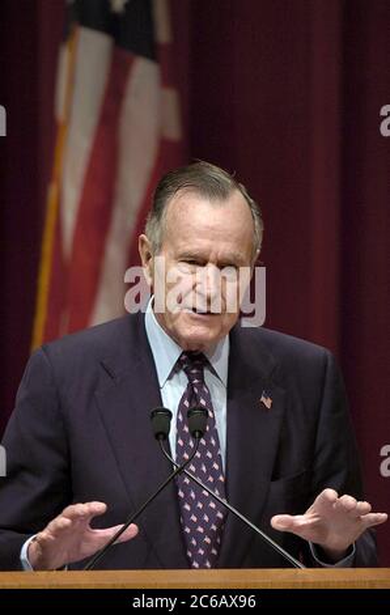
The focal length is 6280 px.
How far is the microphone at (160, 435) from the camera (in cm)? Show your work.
Edge pixels: (161, 407), (90, 570)
Real size across the view ≈ 22.1 cm
Apparent size = √((161 − 90)² + (570 − 407)²) = 178 px
Depth = focal length × real size ÷ apparent size = 6280 × 22.1 ÷ 178 = 779.7 cm
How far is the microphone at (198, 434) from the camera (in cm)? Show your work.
Edge pixels: (193, 407), (294, 567)
Real size across the view ≈ 23.5 cm
Apparent size = √((294 − 193)² + (567 − 407)²) = 189 px
Depth = focal length × real size ÷ apparent size = 6280 × 23.5 ÷ 189 = 780.8 cm
